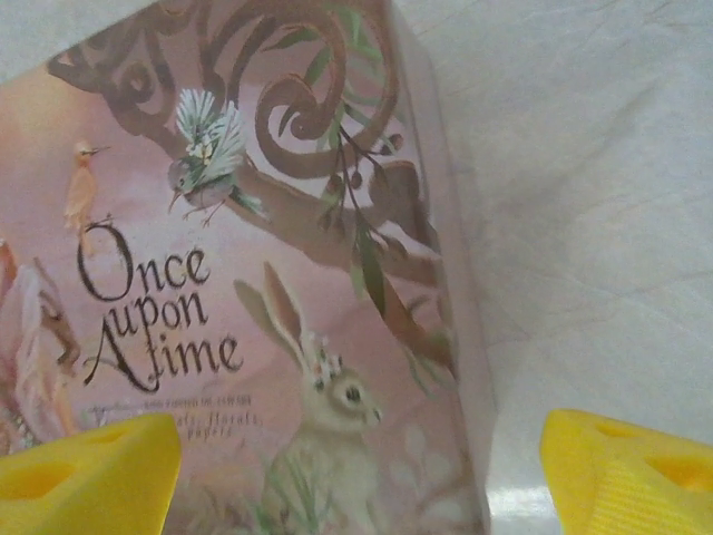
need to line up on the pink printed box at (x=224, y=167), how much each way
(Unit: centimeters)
Left by 4 centimeters, then up by 4 centimeters
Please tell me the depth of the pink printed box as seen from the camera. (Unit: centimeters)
Approximately 12 centimeters
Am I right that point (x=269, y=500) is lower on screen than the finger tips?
Yes
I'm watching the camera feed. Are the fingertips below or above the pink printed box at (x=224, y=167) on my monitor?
Below
